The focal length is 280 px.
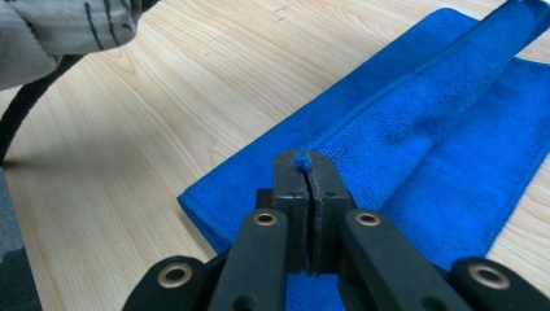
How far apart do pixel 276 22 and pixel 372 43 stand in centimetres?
11.3

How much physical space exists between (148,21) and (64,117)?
0.565 ft

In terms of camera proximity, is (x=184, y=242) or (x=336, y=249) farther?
(x=184, y=242)

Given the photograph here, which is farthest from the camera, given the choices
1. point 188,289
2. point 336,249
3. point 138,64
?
point 138,64

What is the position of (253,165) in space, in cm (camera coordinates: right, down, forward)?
(-1.4, 0.7, 19.5)

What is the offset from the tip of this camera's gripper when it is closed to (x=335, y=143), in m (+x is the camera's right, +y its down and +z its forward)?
(0.023, -0.013, 0.033)

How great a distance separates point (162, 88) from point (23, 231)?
0.15 m

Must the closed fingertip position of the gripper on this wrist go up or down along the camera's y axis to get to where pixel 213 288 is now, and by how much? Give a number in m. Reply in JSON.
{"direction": "down", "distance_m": 0.021}

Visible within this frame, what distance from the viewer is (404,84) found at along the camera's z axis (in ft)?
0.57

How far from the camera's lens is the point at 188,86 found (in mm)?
265

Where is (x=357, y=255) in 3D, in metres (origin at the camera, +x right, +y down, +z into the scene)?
(0.018, 0.022, 0.061)

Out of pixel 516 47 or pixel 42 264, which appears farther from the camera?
pixel 516 47

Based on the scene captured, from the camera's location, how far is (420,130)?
17.0 cm

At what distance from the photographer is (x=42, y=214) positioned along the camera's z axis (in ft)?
0.62

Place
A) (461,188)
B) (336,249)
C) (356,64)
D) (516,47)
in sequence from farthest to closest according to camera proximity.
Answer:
(356,64) → (516,47) → (461,188) → (336,249)

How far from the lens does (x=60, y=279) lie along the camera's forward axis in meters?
0.16

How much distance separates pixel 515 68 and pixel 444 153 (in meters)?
0.13

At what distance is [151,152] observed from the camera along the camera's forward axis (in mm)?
217

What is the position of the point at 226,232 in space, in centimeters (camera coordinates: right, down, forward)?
(-2.8, 4.5, 16.5)

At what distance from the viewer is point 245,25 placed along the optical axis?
1.081ft

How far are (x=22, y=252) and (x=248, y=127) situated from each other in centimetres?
16.7

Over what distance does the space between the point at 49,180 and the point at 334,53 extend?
0.874ft

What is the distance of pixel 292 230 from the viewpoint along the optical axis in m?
0.08

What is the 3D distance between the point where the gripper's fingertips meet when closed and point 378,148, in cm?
6.3

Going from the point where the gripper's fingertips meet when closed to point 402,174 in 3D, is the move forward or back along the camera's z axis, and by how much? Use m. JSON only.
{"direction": "forward", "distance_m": 0.041}

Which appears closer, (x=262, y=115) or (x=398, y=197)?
(x=398, y=197)

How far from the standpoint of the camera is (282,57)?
283 millimetres
